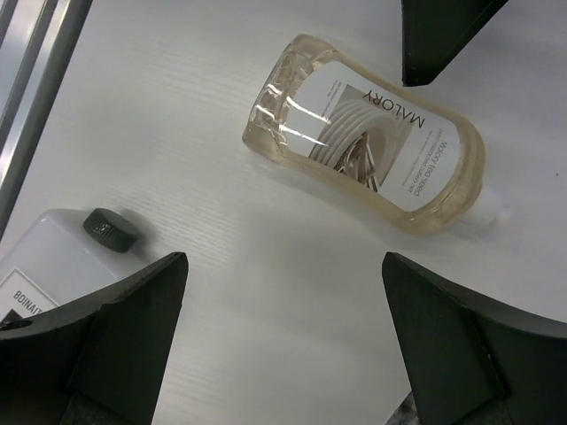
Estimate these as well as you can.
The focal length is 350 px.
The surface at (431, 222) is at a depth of 9 in.
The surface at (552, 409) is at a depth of 2 in.
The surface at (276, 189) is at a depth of 11 in.
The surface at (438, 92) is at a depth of 11 in.
